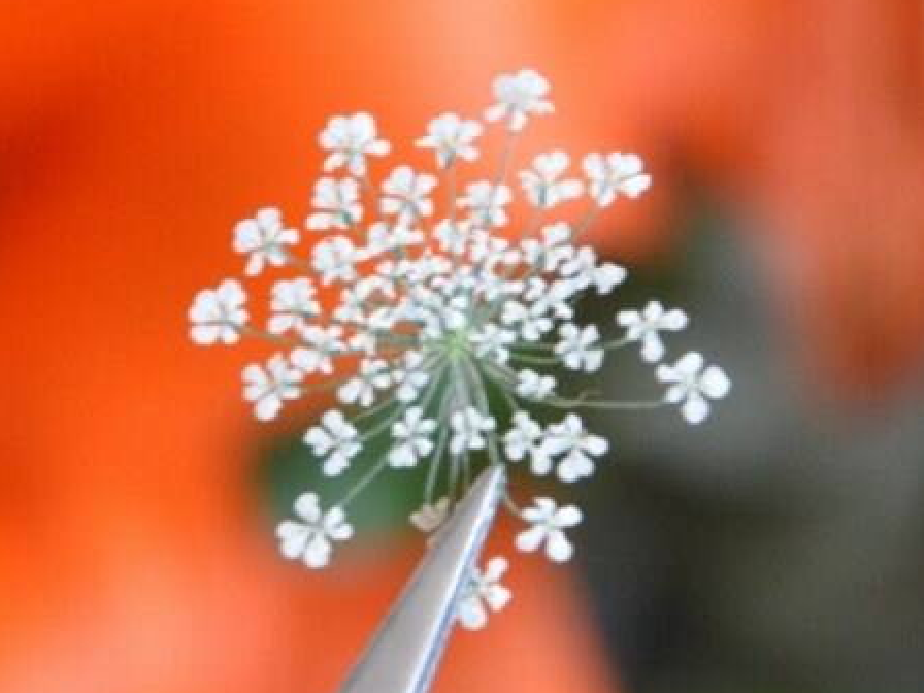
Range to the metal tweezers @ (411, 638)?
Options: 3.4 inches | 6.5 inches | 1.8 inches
3.4 inches
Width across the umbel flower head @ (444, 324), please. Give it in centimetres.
1.9 centimetres
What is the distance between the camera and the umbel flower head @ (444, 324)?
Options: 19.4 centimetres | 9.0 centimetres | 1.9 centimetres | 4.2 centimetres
9.0 centimetres
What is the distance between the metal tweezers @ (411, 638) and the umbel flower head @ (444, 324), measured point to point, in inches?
0.5 inches
